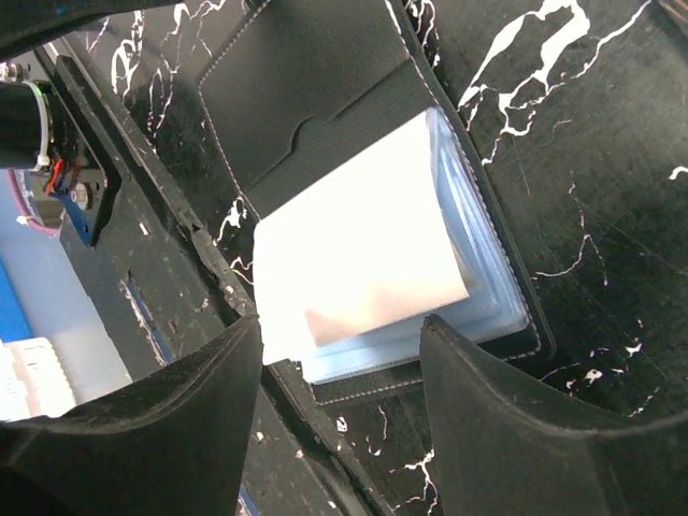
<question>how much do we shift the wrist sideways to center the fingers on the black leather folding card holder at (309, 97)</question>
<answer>Left by 0.5 inches.</answer>
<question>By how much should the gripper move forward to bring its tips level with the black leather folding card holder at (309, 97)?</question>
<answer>3.5 inches.</answer>
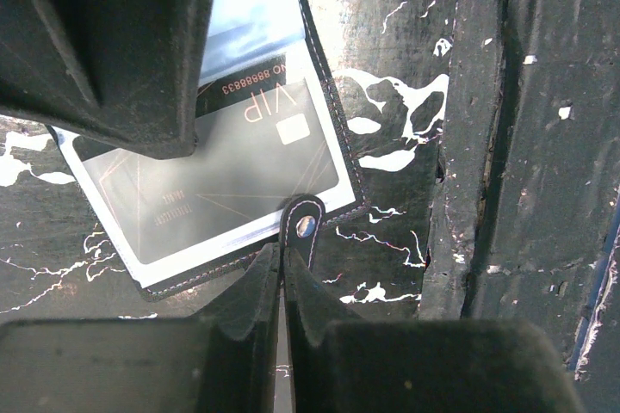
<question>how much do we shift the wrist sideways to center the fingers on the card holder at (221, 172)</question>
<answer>Left by 0.9 inches.</answer>
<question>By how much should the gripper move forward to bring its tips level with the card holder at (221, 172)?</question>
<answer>0.7 inches.</answer>
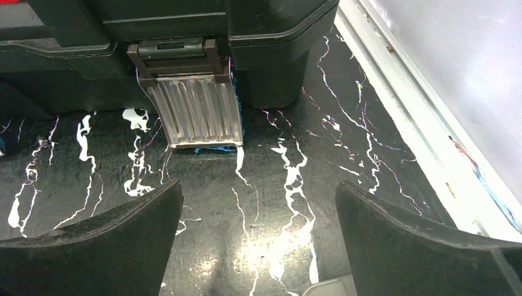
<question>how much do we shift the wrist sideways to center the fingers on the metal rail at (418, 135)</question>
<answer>Right by 6.0 inches.</answer>
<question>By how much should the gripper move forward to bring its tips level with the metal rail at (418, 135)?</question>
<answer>3.5 inches.</answer>
